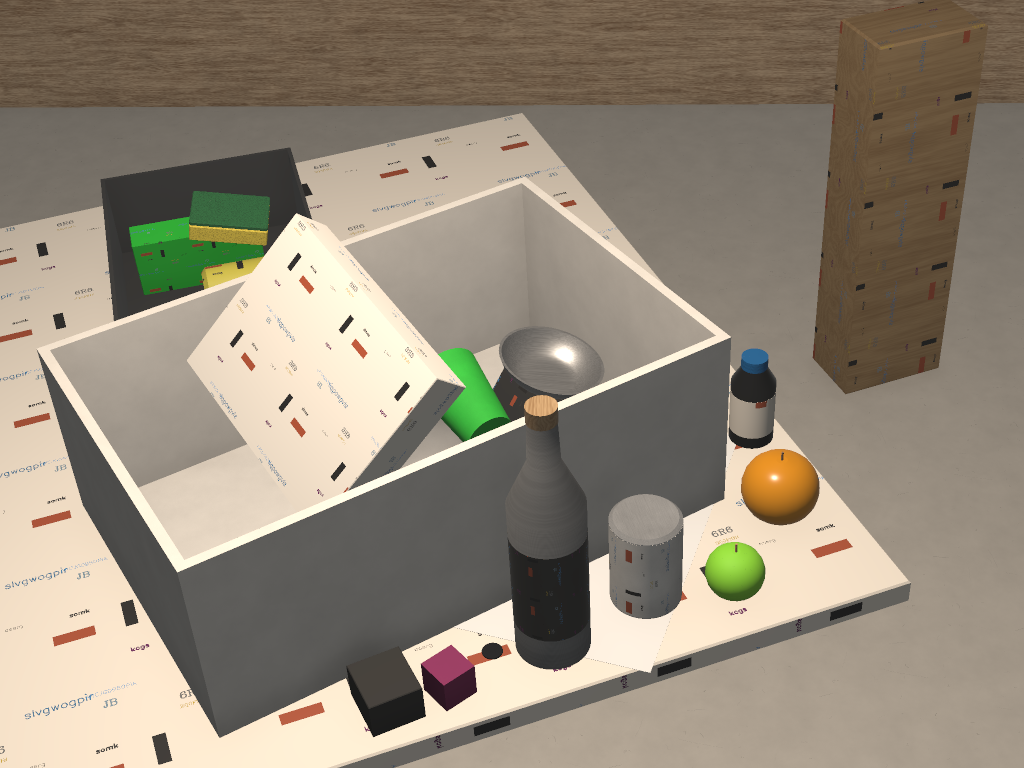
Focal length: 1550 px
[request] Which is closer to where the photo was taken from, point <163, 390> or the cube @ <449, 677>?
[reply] The cube @ <449, 677>.
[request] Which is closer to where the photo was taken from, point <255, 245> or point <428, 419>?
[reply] Point <428, 419>.
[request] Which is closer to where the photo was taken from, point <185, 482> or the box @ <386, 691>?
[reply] The box @ <386, 691>.
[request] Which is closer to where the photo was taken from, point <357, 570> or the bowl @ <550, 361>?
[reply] Point <357, 570>.
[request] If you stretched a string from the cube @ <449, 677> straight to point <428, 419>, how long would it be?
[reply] My estimate is 0.8 ft.
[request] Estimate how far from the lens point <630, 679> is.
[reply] I'd say 5.0 ft.
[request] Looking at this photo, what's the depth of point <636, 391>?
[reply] 5.0 ft, roughly.
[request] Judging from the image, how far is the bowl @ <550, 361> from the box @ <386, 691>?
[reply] About 1.4 ft, straight-line.
